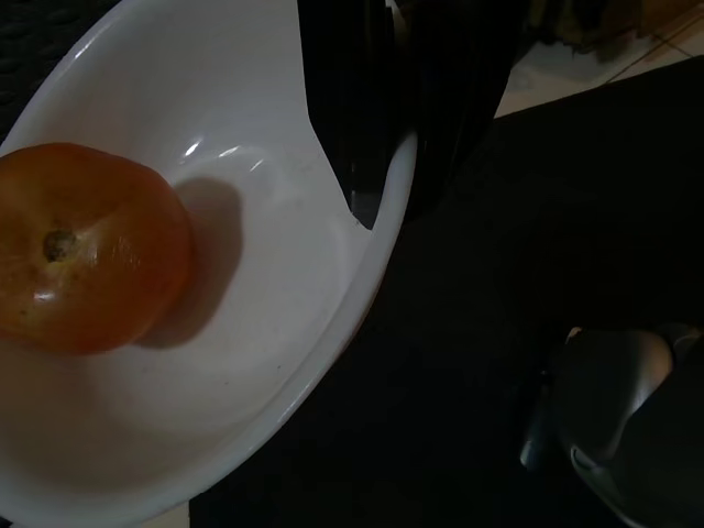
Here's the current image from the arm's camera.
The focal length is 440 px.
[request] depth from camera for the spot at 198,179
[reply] About 15.7 centimeters
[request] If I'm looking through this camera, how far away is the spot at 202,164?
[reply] About 15.9 centimeters
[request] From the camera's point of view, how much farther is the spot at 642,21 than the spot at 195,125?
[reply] About 32.1 centimeters
